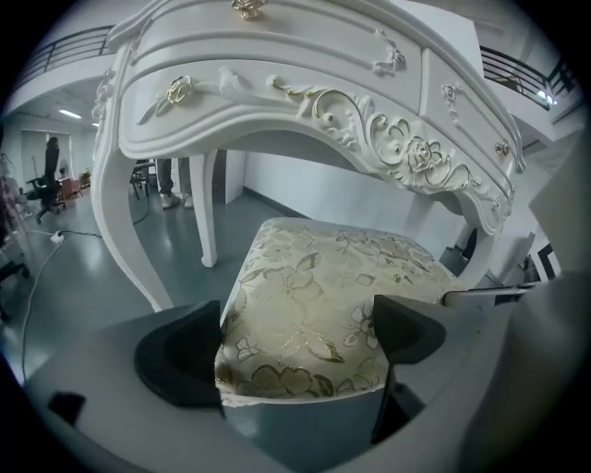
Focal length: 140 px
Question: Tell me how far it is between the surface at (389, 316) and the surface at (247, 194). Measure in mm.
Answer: 2081 millimetres

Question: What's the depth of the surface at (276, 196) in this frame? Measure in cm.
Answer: 152 centimetres

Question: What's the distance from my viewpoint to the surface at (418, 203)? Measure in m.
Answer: 0.50 metres

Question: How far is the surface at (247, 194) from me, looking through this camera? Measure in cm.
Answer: 190 centimetres

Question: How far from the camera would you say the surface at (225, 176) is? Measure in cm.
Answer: 137 centimetres

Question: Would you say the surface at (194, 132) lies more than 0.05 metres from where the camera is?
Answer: Yes

